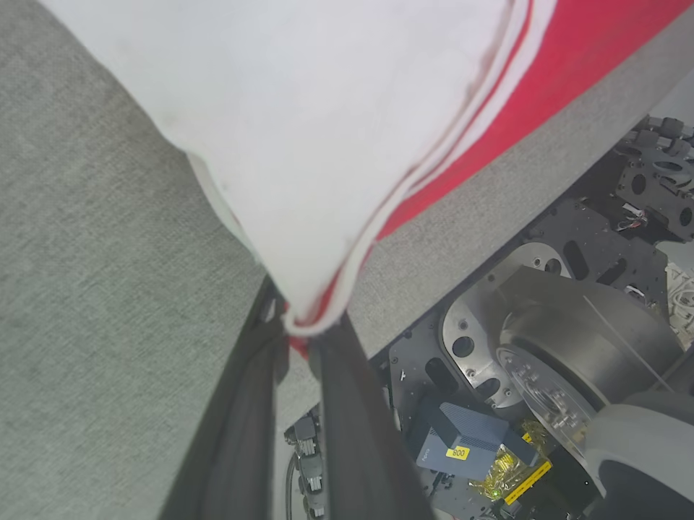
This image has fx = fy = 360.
(1) Does the spot at 663,495 lie farther from the camera than the spot at 509,325? (yes/no)
Solution: No
(2) The spot at 243,382 and the spot at 94,183: how much farther off is the second one in centimeters?
Solution: Around 3.6 cm deeper.
(3) Tell me the distance from the viewpoint to the spot at 470,418. Use centimeters.
Solution: 40.2 cm.
